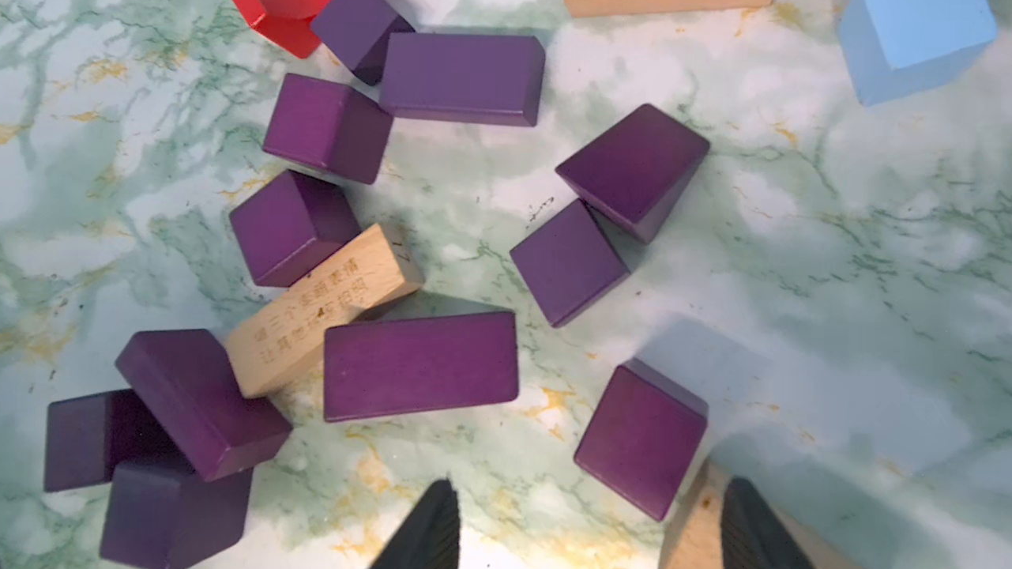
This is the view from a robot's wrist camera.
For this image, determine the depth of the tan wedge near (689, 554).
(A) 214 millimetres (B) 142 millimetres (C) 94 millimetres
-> (B) 142 millimetres
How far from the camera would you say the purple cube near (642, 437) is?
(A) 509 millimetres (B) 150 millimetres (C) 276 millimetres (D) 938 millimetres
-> (B) 150 millimetres
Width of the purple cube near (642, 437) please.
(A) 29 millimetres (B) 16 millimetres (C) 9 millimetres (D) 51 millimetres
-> (A) 29 millimetres
